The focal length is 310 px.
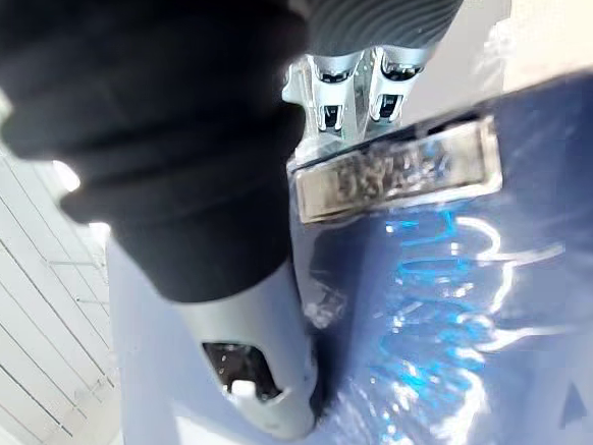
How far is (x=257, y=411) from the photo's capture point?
0.265 feet

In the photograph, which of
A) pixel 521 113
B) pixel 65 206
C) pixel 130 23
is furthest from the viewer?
pixel 521 113

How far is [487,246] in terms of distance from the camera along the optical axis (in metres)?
0.087

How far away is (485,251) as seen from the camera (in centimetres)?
8.7

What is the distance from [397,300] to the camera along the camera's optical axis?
0.312 feet

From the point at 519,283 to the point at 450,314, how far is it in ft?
0.065

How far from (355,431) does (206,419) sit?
0.197 feet

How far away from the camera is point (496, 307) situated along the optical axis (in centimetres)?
8.6

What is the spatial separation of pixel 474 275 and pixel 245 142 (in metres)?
0.077

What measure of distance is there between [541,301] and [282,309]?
0.223ft

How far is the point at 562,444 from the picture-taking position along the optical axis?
0.076m

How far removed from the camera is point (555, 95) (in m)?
0.085

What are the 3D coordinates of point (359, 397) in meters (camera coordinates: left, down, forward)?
(-0.019, 0.054, 0.093)

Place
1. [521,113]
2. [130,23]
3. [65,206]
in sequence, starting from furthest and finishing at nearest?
[521,113], [65,206], [130,23]

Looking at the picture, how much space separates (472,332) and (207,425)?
4.03 inches

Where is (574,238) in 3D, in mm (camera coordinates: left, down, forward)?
(-71, 4, 78)

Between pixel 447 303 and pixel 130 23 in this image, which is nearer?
pixel 130 23

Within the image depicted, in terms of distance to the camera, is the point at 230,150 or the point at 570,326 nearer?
the point at 230,150

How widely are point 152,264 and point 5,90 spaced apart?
0.041 m

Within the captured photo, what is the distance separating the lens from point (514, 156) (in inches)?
3.36

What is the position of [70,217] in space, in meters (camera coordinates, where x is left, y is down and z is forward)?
(0.046, -0.001, 0.063)

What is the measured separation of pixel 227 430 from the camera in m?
0.112

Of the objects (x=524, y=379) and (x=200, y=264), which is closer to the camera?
(x=200, y=264)
